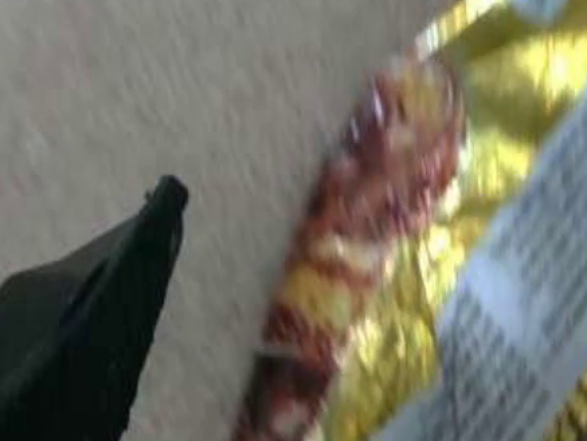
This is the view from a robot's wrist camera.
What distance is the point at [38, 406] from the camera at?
3 inches
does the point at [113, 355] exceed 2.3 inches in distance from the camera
yes
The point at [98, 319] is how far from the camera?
4 inches
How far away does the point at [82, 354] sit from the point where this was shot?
4 inches
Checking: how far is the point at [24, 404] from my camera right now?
3 inches
